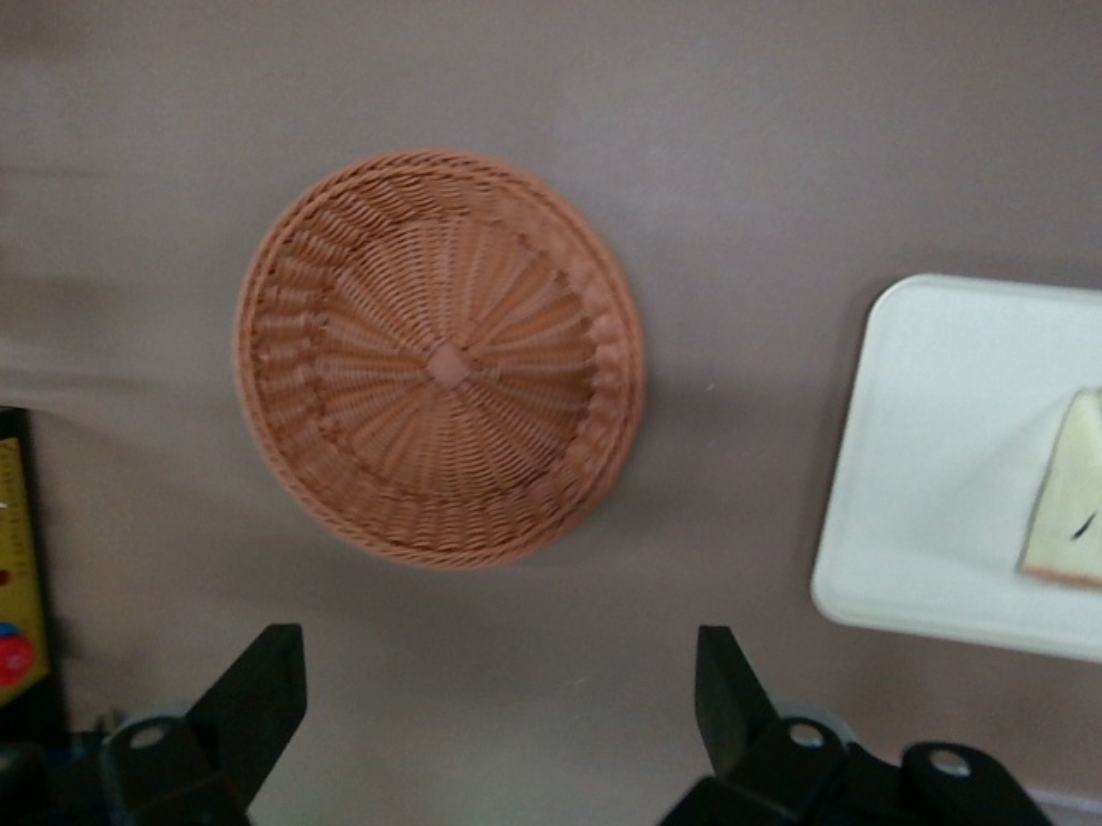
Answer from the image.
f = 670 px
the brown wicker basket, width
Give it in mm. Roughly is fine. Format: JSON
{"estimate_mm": 288}
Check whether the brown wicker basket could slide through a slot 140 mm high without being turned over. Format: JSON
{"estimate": true}
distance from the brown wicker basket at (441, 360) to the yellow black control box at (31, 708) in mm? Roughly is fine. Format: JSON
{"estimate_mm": 517}
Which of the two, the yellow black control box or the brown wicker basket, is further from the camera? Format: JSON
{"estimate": "yellow black control box"}
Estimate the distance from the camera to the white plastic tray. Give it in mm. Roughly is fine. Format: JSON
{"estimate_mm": 471}
